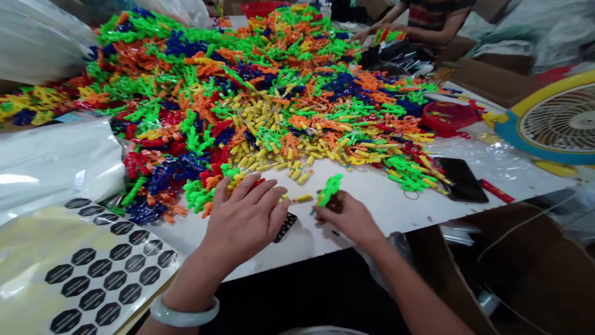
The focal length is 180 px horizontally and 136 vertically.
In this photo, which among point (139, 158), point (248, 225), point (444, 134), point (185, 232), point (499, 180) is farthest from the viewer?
point (444, 134)

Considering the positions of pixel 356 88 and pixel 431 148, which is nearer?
pixel 431 148

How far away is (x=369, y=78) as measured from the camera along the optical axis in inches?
23.75

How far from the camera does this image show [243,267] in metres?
0.294

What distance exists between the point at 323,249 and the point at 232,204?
0.686 feet

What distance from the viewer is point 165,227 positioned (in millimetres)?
335

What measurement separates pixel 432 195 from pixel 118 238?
0.636m

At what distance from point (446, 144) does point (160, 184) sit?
72.0 cm

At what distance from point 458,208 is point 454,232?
0.545 metres

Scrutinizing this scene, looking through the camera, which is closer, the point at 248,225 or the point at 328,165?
the point at 248,225

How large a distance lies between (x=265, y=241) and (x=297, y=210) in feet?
0.576

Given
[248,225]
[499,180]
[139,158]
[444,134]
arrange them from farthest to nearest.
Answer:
[444,134] > [499,180] > [139,158] > [248,225]

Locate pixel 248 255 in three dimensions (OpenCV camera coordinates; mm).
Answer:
(-53, 126, 190)

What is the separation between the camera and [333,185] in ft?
0.983

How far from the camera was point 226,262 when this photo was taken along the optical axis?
0.180 metres

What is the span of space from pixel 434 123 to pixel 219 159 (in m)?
0.621

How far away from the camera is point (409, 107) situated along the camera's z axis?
57.5 centimetres

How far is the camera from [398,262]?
24.0cm

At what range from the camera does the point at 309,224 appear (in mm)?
354

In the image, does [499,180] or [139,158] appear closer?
[139,158]

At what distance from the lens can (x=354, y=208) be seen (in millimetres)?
288

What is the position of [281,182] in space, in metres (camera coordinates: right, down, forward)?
(-0.038, 0.047, 0.429)

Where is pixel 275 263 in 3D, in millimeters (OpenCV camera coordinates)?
(-38, 218, 301)
